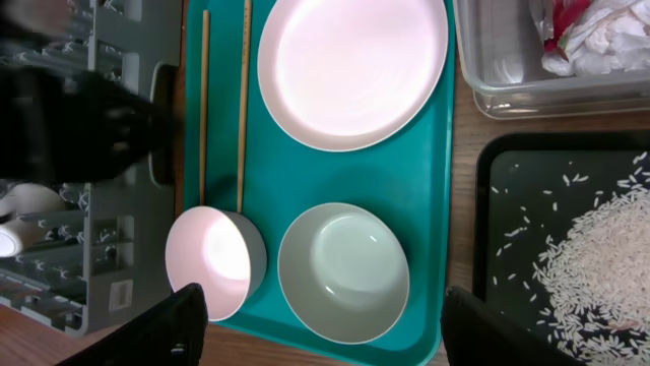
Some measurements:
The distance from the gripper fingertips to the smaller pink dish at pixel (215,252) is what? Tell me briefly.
My estimate: 31.7 centimeters.
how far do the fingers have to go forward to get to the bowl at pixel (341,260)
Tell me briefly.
Approx. 18.9 centimeters.
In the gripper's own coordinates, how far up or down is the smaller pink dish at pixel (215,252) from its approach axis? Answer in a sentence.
Shift 16.3 centimeters down.
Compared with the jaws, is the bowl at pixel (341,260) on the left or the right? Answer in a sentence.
Pretty sure it's right.
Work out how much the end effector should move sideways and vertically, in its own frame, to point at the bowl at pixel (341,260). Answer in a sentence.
Move 1.8 centimeters right and 13.3 centimeters down.
